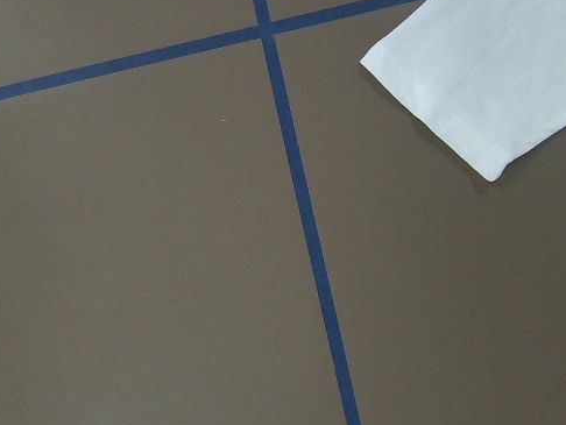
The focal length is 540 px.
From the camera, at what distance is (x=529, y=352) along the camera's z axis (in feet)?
1.278

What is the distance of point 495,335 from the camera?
1.282ft

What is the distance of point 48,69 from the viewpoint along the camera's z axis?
409 millimetres

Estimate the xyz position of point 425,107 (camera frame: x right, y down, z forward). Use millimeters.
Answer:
(104, -76, 392)

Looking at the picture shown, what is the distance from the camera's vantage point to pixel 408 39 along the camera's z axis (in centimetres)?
39.3

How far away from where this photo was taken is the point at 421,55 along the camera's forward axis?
0.393 m

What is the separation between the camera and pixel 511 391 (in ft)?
1.280

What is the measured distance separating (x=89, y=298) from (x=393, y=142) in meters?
0.254

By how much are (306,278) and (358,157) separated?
96 mm

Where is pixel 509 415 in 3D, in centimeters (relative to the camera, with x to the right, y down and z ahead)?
(16.1, 14.4, 39.0)

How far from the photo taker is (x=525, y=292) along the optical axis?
38.9 cm

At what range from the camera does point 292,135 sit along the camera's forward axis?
399mm

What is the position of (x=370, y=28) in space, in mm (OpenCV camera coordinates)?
(65, -136, 396)

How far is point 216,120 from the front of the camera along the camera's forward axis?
40.2 centimetres

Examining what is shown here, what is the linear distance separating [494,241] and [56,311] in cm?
32.6

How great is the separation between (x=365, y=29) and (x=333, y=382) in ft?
0.851

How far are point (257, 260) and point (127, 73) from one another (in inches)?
6.76

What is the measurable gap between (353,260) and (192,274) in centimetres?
11.9
